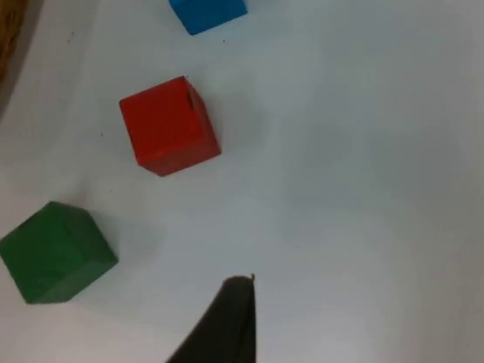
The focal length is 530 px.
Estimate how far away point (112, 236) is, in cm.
40.1
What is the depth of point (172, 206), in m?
0.400
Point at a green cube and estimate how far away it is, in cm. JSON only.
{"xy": [57, 253], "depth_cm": 35.3}
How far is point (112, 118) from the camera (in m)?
0.421
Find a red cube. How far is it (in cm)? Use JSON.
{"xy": [167, 122], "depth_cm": 36.2}
